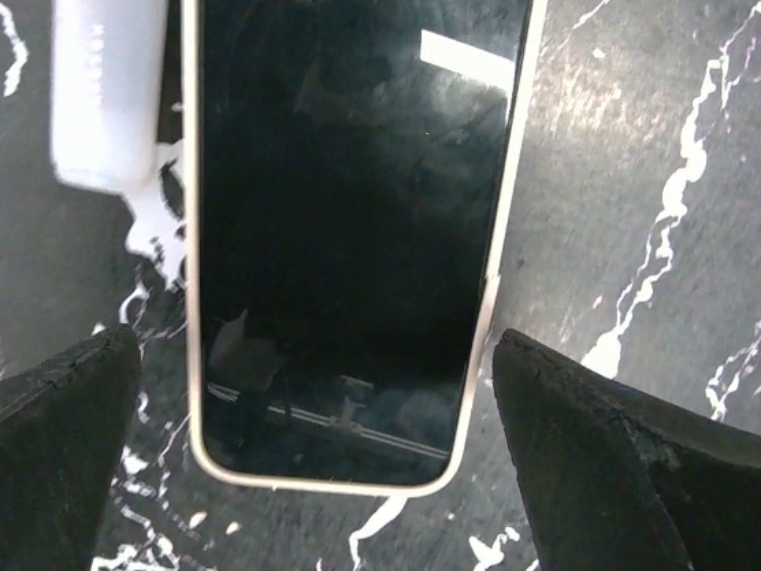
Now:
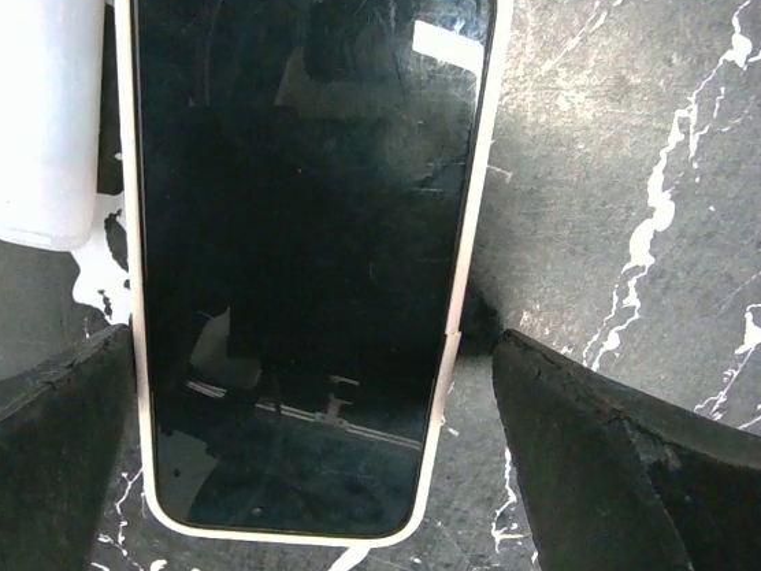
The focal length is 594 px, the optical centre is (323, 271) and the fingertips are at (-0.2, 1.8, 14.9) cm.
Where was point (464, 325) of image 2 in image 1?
[502, 276]
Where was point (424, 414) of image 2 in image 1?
[455, 385]
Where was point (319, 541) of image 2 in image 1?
[358, 490]
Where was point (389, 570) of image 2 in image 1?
[423, 526]
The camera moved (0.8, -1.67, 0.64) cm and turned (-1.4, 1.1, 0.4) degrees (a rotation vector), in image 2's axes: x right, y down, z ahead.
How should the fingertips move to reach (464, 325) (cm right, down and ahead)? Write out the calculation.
In image 1: (502, 276)
Lens distortion: small
Without the rotation = (502, 276) rotated by (1.4, -1.1, -0.4) degrees = (490, 260)
Parallax in y = 260 - 325 = -65 px
Pixels from centre = 260 - 271 = -11 px
Depth = (focal length * move down - pixels from centre * move ahead) / parallax = (594 * (-1.67) - (-11) * 0.64) / (-65) = (-991.98 - (-7.04)) / (-65) = -984.94 / (-65) = 15.2 cm
Right of the camera = (x - centre x) * depth / focal length = (464 - 323) * 15.2 / 594 = 3.6 cm
Down from the camera = (y - centre y) * depth / focal length = (325 - 271) * 15.2 / 594 = 1.4 cm
From the fingertips = (right, down, depth) - fingertips = (3.6, 1.4, 15.2) - (-0.2, 1.8, 14.9) = (3.8, -0.4, 0.3) cm
Would the fingertips close on that exact spot? maybe
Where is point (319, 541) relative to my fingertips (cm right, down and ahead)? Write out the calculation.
In image 1: (358, 490)
Lens distortion: small
Without the rotation = (358, 490) rotated by (1.4, -1.1, -0.4) degrees = (348, 473)
Parallax in y = 473 - 541 = -68 px
Pixels from centre = 473 - 271 = 202 px
Depth = (focal length * move down - pixels from centre * move ahead) / parallax = (594 * (-1.67) - 202 * 0.64) / (-68) = (-991.98 - 129.28) / (-68) = -1121.26 / (-68) = 16.5 cm
Right of the camera = (x - centre x) * depth / focal length = (319 - 323) * 16.5 / 594 = -0.1 cm
Down from the camera = (y - centre y) * depth / focal length = (541 - 271) * 16.5 / 594 = 7.5 cm
From the fingertips = (right, down, depth) - fingertips = (-0.1, 7.5, 16.5) - (-0.2, 1.8, 14.9) = (0.1, 5.7, 1.6) cm
Would the fingertips close on that exact spot? no
